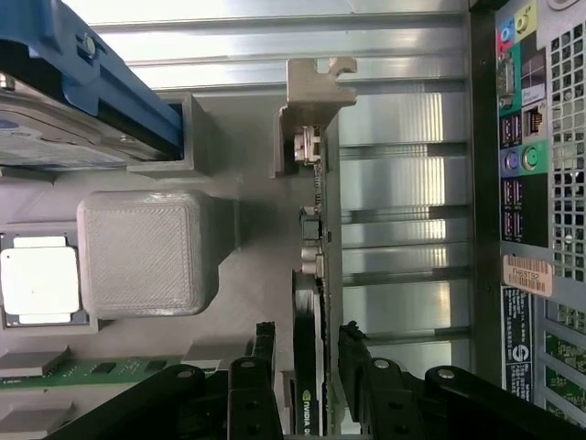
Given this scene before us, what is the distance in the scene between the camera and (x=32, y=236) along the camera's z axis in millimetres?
201

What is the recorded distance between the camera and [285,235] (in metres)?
0.220

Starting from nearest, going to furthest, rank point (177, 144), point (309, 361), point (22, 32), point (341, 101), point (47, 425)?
point (22, 32) < point (341, 101) < point (309, 361) < point (177, 144) < point (47, 425)

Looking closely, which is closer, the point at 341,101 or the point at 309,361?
the point at 341,101

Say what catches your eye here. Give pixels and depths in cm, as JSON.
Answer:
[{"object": "gpu", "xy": [320, 238], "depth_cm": 14.4}, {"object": "bracket", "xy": [311, 105], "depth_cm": 10.1}]

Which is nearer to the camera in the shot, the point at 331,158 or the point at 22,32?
the point at 22,32

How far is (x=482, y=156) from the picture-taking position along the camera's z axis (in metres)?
0.209

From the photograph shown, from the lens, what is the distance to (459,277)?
230 millimetres

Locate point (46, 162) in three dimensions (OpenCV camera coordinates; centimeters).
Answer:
(-12.3, -3.1, 17.8)

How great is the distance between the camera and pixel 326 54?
0.221 meters

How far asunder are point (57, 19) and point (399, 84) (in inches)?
7.59

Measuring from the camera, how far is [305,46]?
220 mm

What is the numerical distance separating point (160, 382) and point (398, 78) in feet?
0.688

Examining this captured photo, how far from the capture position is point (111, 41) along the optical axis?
217mm

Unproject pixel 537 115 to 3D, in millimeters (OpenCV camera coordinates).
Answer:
(122, -54, 178)

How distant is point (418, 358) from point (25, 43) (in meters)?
0.243

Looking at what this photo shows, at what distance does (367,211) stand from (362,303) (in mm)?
59

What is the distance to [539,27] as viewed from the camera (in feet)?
0.567
